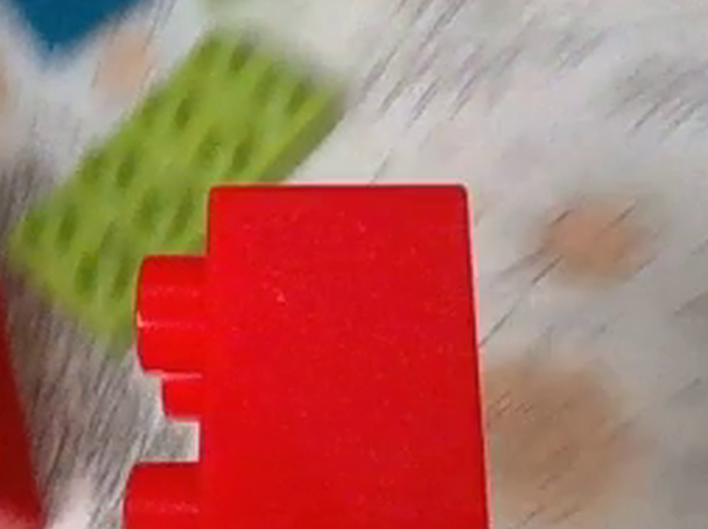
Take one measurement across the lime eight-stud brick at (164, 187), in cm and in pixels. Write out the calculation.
Physical size ≈ 6.3 cm
Edge pixels: (54, 301), (286, 61)
Apparent size = √((286 - 54)² + (301 - 61)²) = 334 px
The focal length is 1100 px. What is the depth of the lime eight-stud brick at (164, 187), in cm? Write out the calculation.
Depth = focal length × physical size / apparent size = 1100 × 6.3 / 334 = 20.7 cm
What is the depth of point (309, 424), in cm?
7.2
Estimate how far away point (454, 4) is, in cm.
22.5
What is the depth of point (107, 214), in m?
0.205
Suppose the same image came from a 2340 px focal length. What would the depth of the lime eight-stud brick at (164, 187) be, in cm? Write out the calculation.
Depth = focal length × physical size / apparent size = 2340 × 6.3 / 334 = 44.1 cm
